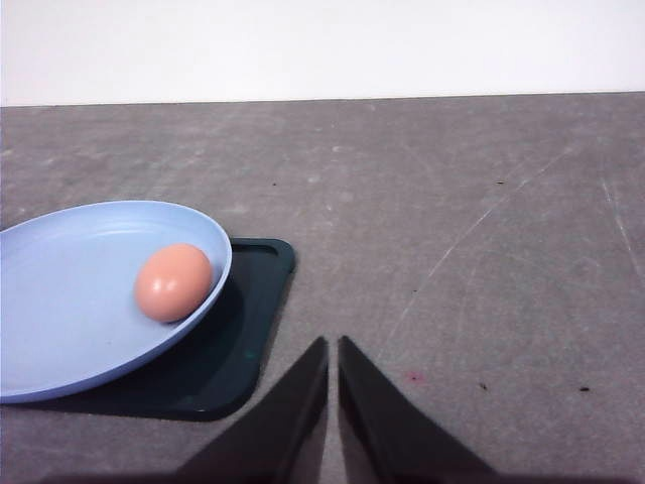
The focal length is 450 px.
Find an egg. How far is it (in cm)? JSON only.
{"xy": [173, 281], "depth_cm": 27.9}
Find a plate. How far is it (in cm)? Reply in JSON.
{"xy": [75, 330], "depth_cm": 29.8}
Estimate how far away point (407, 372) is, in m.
0.262
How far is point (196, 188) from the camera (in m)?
0.475
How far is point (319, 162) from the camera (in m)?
0.513
